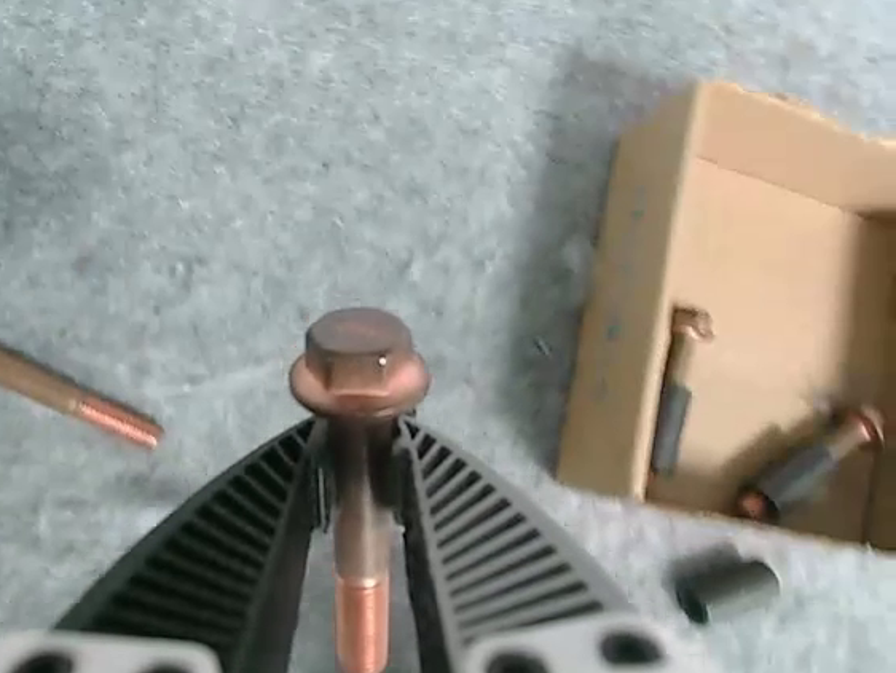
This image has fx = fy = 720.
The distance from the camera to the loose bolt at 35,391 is 22.7 cm.
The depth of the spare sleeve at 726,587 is 27.4 cm.
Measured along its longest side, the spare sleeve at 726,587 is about 3.7 cm.
